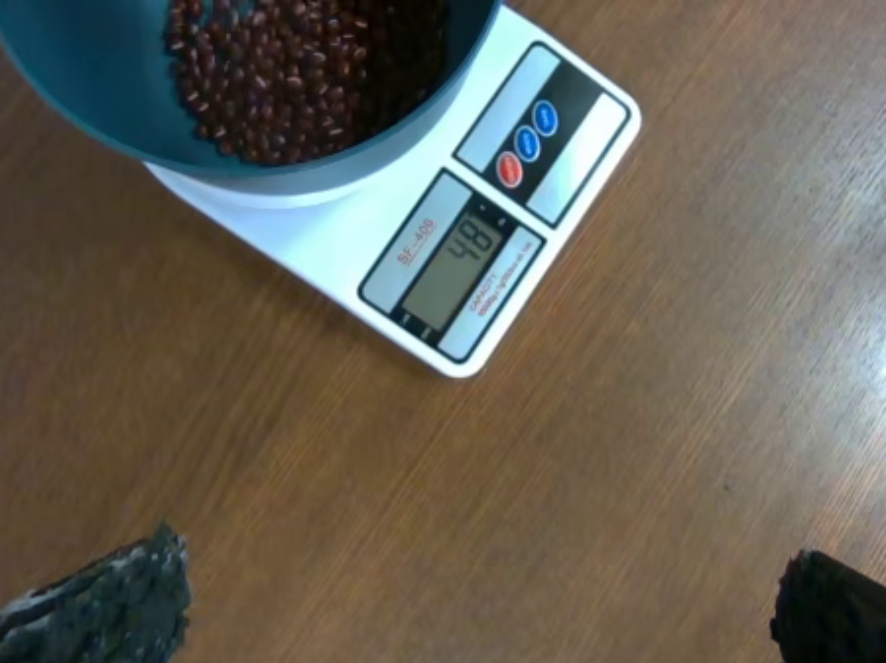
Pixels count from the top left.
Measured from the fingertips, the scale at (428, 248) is 20cm away.
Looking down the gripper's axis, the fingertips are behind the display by 20cm.
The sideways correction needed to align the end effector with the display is 1cm left.
